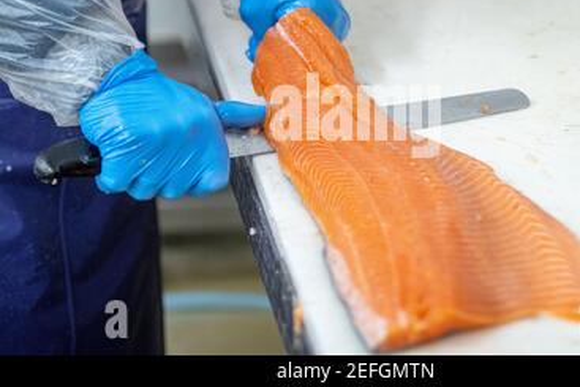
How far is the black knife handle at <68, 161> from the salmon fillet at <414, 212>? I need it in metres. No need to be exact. 0.28 metres.
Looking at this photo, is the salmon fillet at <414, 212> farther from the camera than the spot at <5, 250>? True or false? False.
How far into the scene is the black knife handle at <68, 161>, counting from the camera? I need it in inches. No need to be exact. 42 inches.
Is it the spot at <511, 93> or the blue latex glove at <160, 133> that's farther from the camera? The spot at <511, 93>.
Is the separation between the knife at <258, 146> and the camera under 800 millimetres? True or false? False.
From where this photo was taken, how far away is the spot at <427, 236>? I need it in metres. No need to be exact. 1.00 metres.
